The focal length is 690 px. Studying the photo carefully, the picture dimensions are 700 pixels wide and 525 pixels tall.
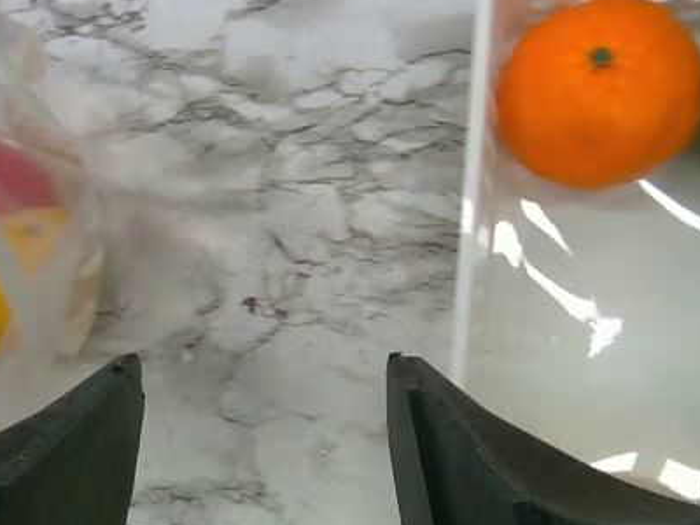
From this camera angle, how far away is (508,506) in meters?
0.070

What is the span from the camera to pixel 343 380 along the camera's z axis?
34.2 cm

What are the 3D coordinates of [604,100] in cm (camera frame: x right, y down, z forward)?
(9.0, -5.7, 25.1)

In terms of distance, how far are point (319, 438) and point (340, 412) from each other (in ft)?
0.058

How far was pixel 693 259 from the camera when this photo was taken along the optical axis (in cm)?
30.8

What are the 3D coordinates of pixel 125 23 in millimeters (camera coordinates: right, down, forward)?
(-125, -132, 374)

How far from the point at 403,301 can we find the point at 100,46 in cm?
22.0

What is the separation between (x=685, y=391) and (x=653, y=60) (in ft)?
0.477

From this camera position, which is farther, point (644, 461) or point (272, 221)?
point (272, 221)

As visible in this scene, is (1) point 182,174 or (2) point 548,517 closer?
(2) point 548,517

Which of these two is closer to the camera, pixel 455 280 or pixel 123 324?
pixel 455 280

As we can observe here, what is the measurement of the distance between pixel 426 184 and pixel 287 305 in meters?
0.091

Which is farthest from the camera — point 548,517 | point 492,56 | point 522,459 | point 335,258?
point 335,258

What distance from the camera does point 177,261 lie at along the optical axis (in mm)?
362

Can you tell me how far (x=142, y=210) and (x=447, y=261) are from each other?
16.5cm

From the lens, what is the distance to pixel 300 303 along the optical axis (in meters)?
0.348

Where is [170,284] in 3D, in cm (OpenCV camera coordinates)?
(-9.7, 1.2, 36.3)

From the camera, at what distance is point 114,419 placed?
0.395 ft

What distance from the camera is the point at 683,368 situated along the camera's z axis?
30.8 centimetres

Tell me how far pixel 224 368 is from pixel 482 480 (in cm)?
28.7

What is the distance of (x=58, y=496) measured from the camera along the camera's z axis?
9.1cm

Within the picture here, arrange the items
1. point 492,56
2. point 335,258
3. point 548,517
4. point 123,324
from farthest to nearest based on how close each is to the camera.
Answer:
point 123,324 > point 335,258 > point 492,56 > point 548,517

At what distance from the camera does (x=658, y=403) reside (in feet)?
1.017
